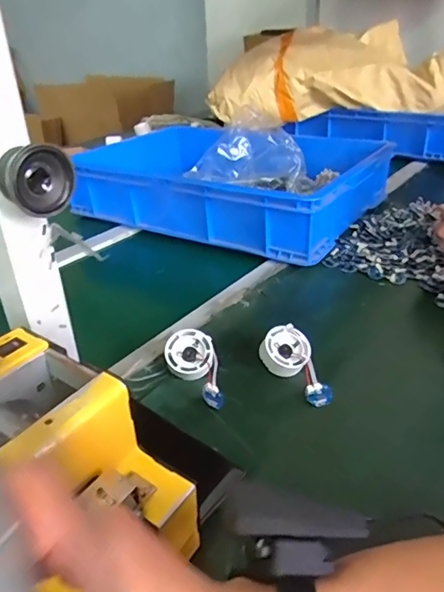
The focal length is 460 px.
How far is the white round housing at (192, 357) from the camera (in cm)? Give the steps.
Opposite edges: (189, 328), (189, 380)
Physical span ≈ 6.0 cm
Span in the image = 380 − 328 = 52 px
Distance = focal length × physical span / span in the image = 460 × 6.0 / 52 = 53.1 cm
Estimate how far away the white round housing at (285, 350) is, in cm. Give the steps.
Opposite edges: (301, 331), (268, 370)
Physical span ≈ 6.1 cm
Span in the image = √((301 − 268)² + (370 − 331)²) = 51 px
Distance = focal length × physical span / span in the image = 460 × 6.1 / 51 = 55.0 cm
